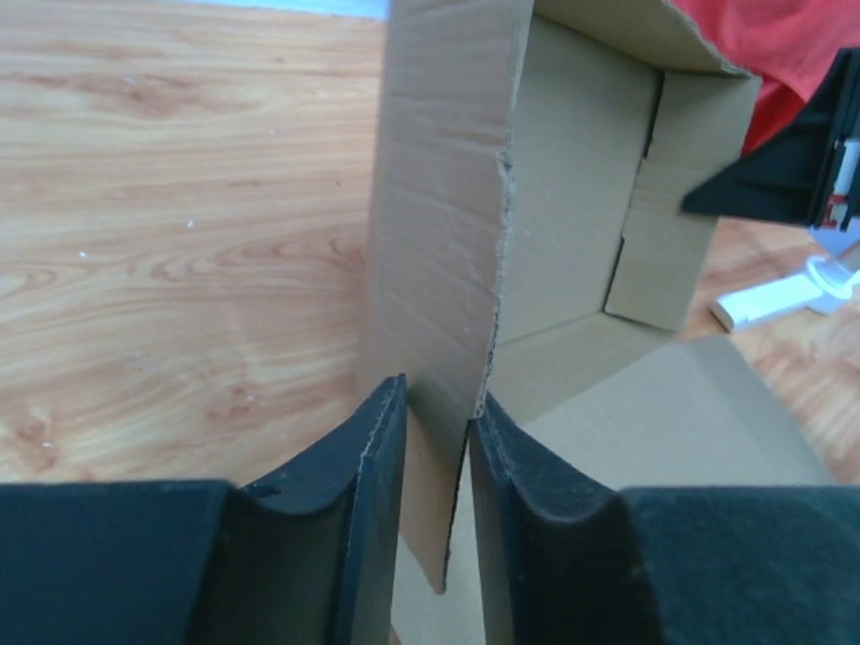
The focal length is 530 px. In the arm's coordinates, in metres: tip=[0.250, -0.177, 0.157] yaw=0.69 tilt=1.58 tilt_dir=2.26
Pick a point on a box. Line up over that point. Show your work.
Box: at (551, 128)
Going straight down, the gripper lands at: (435, 392)
Error right in the picture ~ 0.064 m
Error up in the picture ~ 0.189 m
Picture right, in the arm's axes = (cos(yaw), sin(yaw)) = (cos(0.69), sin(0.69)) = (0.771, 0.637)
Picture up, in the arm's axes = (-sin(yaw), cos(yaw)) = (-0.637, 0.771)
Move = error right * picture right + error up * picture up = 0.064 * (0.771, 0.637) + 0.189 * (-0.637, 0.771) = (-0.071, 0.186) m
Target = tip + move = (0.250, -0.177) + (-0.071, 0.186) = (0.179, 0.009) m
Length of the move = sqrt((-0.071)**2 + 0.186**2) = 0.199 m
Already lined up (within 0.02 m)? 0.199 >= 0.02, so no
